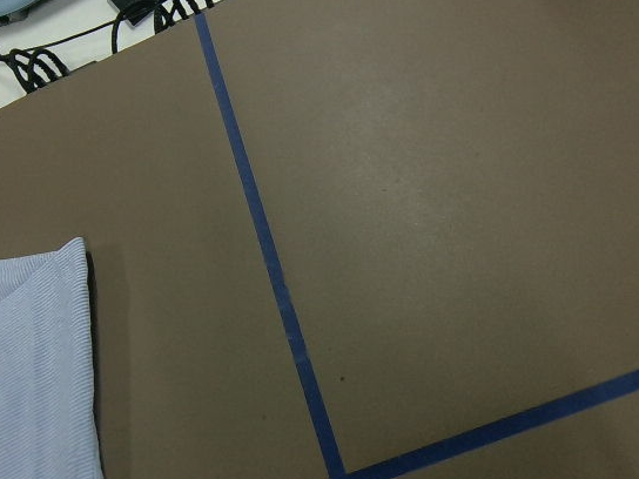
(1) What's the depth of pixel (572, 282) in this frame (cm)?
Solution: 32 cm.
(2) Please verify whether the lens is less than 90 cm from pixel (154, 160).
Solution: Yes.
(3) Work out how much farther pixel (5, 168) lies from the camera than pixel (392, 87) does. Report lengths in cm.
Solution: 6 cm.
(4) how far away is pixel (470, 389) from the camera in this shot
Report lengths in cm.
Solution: 31 cm.
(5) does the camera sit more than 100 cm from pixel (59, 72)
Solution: No.
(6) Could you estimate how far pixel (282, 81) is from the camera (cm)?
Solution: 43 cm.
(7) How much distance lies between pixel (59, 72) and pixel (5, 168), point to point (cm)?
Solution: 21 cm.
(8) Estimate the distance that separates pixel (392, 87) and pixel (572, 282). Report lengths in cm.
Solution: 19 cm.
